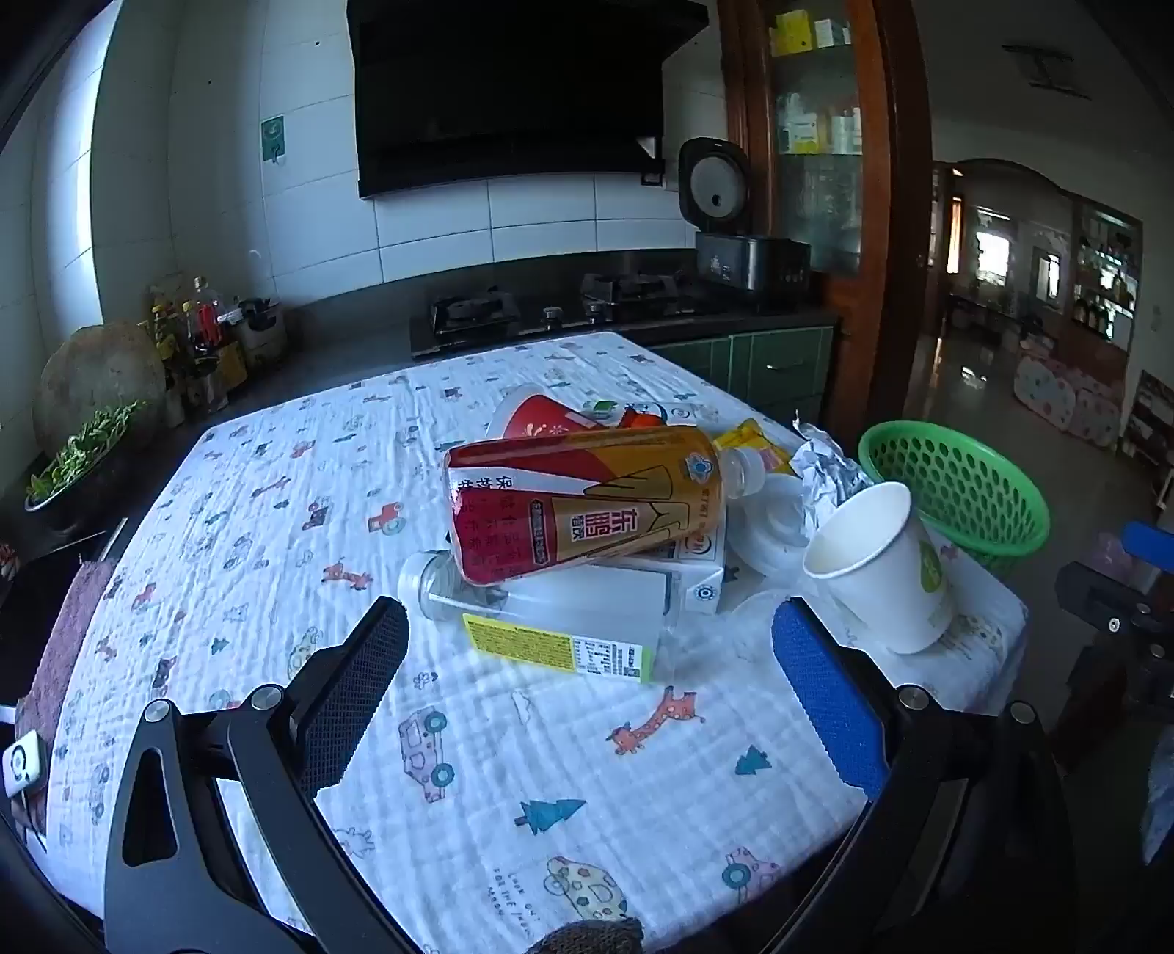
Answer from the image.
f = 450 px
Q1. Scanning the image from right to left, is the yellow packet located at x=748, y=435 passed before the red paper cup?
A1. Yes

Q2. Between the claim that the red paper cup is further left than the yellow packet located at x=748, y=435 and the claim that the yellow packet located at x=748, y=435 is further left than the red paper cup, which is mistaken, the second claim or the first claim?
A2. The second claim

